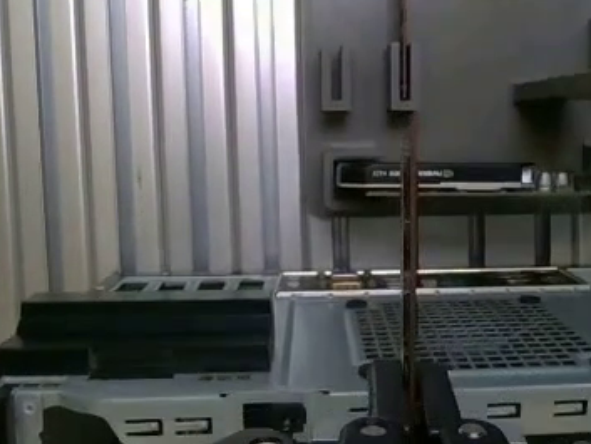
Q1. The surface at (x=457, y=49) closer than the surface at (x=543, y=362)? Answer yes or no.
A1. No

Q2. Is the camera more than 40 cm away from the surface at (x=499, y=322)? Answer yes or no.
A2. No

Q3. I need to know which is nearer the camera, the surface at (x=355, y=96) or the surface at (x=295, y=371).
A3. surface at (x=295, y=371)

